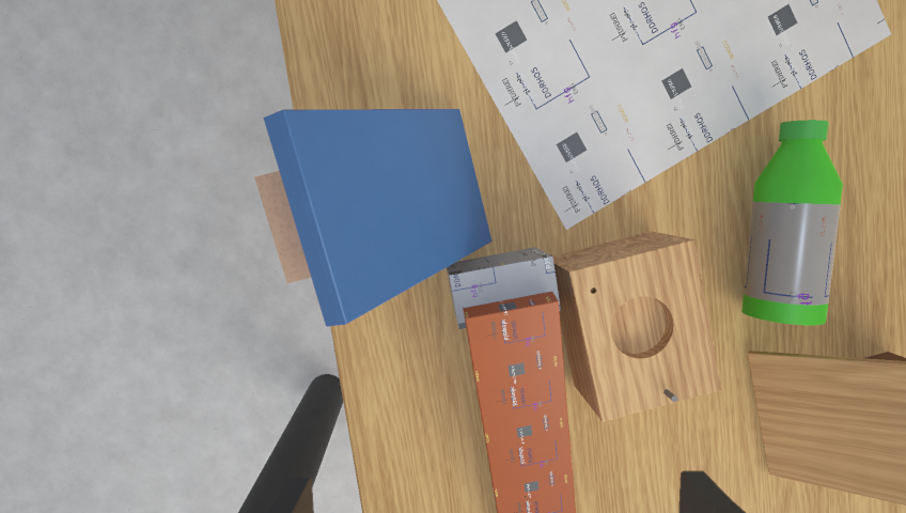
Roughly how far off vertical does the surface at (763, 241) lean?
15°.
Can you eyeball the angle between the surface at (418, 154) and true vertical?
31°.
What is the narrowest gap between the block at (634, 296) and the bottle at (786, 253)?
2.0 inches.
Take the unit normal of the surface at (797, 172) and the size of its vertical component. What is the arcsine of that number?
45°.
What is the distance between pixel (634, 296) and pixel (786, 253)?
4.8 inches.
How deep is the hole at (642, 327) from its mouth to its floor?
0.4 inches.
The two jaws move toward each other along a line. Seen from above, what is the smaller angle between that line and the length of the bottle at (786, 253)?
87°.
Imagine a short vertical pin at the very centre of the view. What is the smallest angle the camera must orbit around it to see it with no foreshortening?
82°.
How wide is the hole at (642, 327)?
1.7 inches.
